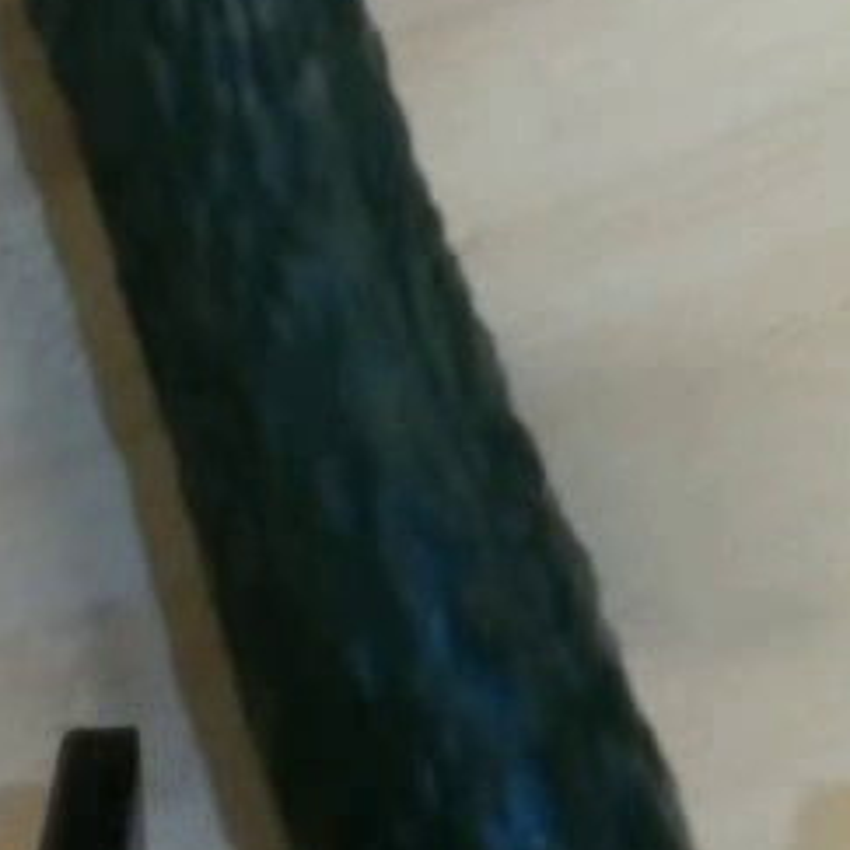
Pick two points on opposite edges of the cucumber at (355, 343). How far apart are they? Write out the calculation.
Real span ~ 3.3 cm
Edge pixels: (167, 416), (467, 300)
Span in pixels = sqrt((467 - 167)**2 + (416 - 300)**2) = 322 px
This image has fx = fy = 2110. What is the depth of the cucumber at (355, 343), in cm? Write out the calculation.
Depth = focal length * real span / span in pixels = 2110 * 3.3 / 322 = 21.6 cm
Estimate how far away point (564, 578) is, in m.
0.213
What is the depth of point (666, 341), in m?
0.251
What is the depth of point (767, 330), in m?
0.252
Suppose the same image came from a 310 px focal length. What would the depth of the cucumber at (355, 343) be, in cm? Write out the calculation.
Depth = focal length * real span / span in pixels = 310 * 3.3 / 322 = 3.2 cm
